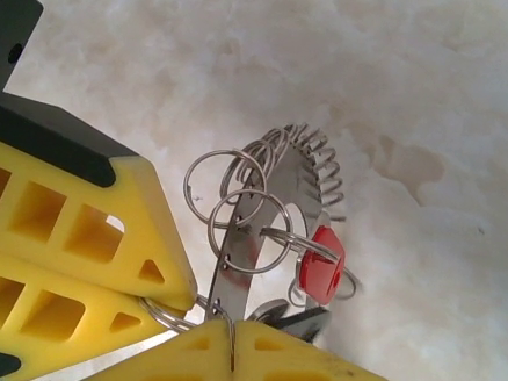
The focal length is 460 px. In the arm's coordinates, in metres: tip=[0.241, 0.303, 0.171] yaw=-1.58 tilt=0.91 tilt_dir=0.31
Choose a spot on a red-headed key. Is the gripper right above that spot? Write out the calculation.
Red-headed key: at (320, 274)
Spot straight below the gripper: (350, 354)
Error right in the picture ≈ 0.008 m (as if seen from straight overhead; perspective puts the point's pixel left of the landing spot)
Error up in the picture ≈ 0.022 m
Picture right, in the arm's axes = (cos(yaw), sin(yaw)) = (cos(-1.58), sin(-1.58)) = (-0.009, -1.000)
Picture up, in the arm's axes = (-sin(yaw), cos(yaw)) = (1.000, -0.009)
Move = error right × picture right + error up × picture up = 0.008 × (-0.009, -1.000) + 0.022 × (1.000, -0.009) = (0.022, -0.008) m
New position = tip + move = (0.241, 0.303) + (0.022, -0.008) = (0.263, 0.295) m
Length of the move = √(0.022² + (-0.008)²) = 0.023 m
Lined up (within 0.02 m)? 0.023 ≥ 0.02, so no
